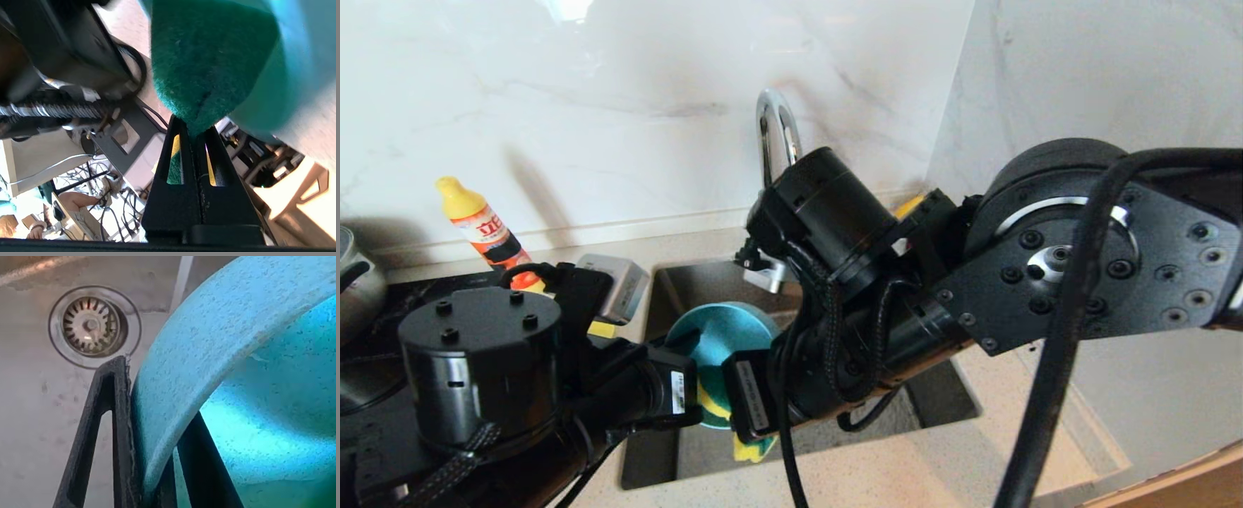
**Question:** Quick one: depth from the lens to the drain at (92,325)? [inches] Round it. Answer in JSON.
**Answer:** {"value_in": 24}

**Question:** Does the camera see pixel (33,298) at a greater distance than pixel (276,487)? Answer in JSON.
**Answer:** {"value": true}

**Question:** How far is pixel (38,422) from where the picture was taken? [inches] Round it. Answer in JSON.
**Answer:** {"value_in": 21}

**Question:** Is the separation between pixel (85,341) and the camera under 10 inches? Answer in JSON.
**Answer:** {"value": false}

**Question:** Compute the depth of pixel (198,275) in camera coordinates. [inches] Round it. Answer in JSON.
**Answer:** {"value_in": 26}

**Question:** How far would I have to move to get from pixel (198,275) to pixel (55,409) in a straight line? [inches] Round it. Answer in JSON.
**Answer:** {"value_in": 11}

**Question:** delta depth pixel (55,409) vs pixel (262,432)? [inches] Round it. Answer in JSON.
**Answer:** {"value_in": 14}

